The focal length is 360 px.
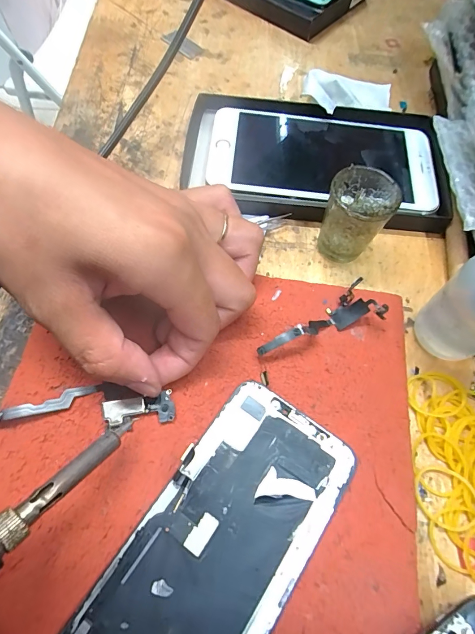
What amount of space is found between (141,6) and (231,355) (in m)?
0.348

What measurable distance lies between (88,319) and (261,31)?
327 millimetres

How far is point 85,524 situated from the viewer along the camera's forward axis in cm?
15.9

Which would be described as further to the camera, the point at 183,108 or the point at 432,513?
the point at 183,108

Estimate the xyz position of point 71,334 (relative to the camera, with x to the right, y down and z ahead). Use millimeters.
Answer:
(-68, 7, 147)

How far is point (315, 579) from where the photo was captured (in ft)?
0.502

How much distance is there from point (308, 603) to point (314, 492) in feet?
0.138

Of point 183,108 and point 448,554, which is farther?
point 183,108

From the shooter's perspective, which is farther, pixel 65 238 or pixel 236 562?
pixel 236 562

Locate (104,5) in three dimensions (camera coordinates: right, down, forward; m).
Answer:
(-0.123, -0.288, 0.330)

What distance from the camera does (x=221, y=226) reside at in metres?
0.181

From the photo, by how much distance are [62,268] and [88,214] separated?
23mm

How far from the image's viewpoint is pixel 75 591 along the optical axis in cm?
14.9

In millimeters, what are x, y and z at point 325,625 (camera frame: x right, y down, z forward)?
(36, 127, 147)

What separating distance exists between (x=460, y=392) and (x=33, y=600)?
219 millimetres

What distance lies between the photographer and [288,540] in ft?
0.513

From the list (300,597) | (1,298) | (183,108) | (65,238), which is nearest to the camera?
(65,238)

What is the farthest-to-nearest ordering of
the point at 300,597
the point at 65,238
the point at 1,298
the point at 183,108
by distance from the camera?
the point at 183,108, the point at 1,298, the point at 300,597, the point at 65,238

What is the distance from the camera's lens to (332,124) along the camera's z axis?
25.8cm

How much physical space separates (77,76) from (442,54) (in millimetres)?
274

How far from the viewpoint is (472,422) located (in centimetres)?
18.1

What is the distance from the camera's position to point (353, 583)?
0.153 meters

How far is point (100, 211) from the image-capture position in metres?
0.131
